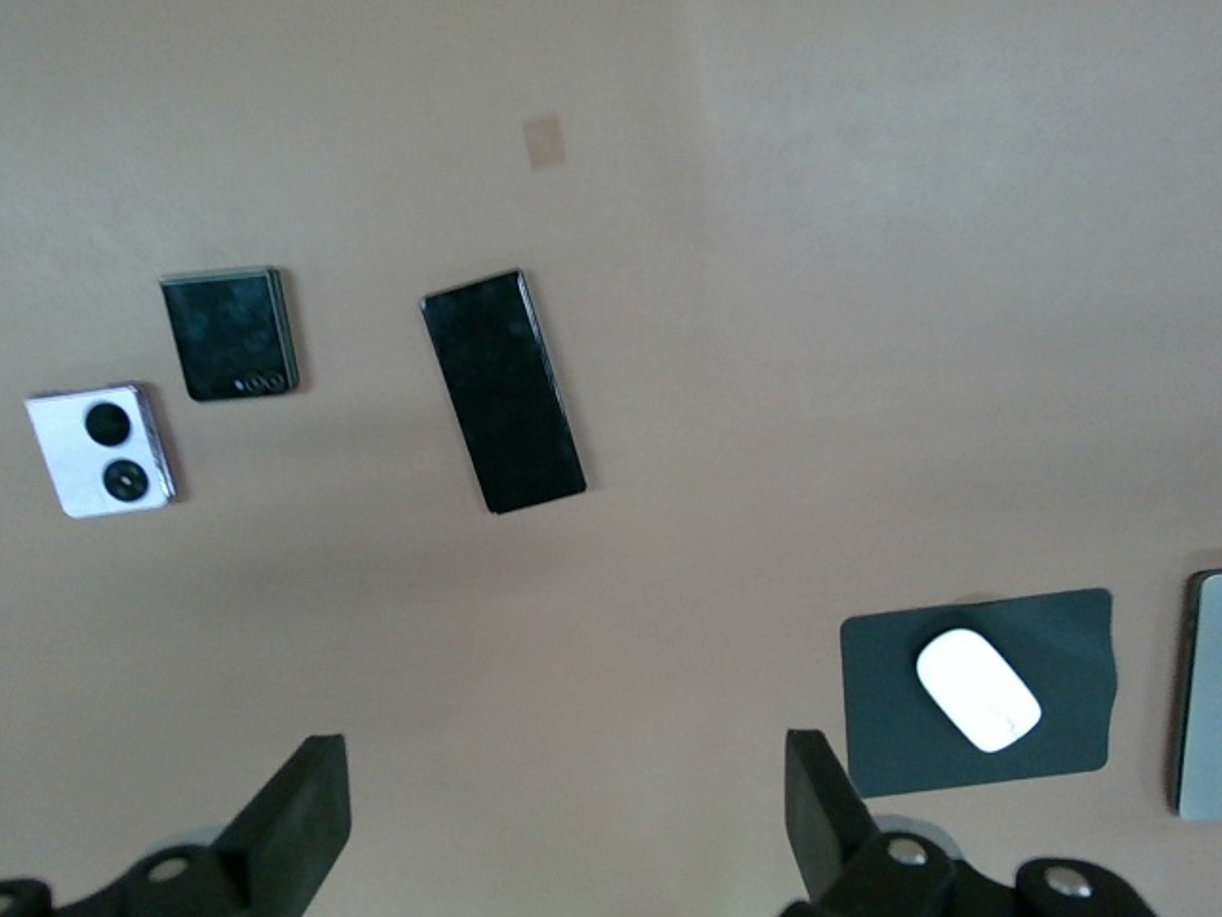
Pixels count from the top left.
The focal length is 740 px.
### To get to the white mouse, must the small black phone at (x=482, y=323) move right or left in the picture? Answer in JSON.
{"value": "right"}

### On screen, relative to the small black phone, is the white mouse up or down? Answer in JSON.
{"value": "down"}

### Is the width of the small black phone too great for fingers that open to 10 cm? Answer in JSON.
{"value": false}

